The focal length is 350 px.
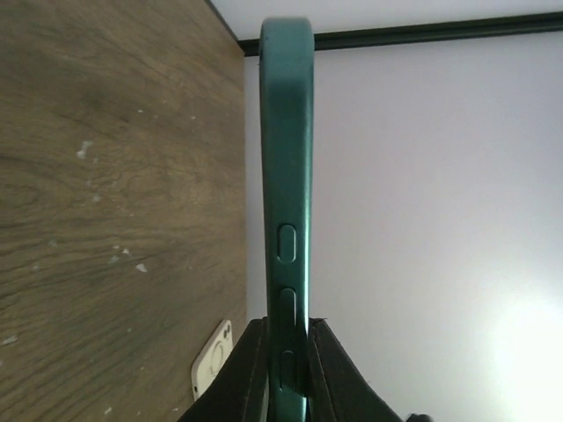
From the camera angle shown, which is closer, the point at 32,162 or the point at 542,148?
the point at 32,162

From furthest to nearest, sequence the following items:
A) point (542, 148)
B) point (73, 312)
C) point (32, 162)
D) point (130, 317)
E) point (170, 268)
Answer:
point (542, 148) > point (170, 268) > point (130, 317) > point (73, 312) > point (32, 162)

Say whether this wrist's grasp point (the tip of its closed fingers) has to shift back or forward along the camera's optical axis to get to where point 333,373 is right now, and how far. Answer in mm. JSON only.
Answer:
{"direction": "back", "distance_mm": 30}

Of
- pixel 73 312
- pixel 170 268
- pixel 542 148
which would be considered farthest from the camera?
pixel 542 148

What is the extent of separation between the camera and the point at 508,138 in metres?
0.743

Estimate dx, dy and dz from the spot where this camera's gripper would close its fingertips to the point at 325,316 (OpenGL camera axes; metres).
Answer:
(0.098, -0.215, -0.740)

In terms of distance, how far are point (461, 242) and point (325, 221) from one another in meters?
0.306

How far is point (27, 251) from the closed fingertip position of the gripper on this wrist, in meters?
0.256

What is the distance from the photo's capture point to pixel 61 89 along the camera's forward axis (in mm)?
288

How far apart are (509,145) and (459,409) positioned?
60.4 cm

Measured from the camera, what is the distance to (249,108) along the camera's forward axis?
84.2 centimetres

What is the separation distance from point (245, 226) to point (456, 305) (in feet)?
1.685

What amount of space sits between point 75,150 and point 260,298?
2.030ft

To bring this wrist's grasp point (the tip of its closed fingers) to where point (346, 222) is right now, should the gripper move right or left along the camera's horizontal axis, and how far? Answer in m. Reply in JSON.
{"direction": "right", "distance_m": 0.144}

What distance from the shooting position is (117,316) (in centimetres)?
35.9

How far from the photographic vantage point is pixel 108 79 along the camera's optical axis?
0.345m

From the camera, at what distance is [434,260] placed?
780 mm

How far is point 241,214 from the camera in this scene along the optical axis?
2.523 ft

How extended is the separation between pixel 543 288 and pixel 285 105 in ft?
2.943

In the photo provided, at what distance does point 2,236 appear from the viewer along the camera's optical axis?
23.9cm

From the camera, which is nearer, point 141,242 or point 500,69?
point 141,242

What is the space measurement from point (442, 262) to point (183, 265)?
0.574 metres

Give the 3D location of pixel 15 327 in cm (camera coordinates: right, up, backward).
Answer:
(-19.7, -8.3, -24.9)

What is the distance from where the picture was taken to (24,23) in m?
0.257

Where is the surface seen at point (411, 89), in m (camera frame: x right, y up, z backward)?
(0.286, 0.283, -0.777)

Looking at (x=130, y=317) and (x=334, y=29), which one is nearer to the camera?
(x=130, y=317)

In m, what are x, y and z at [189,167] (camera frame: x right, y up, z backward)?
(-0.145, 0.071, -0.524)
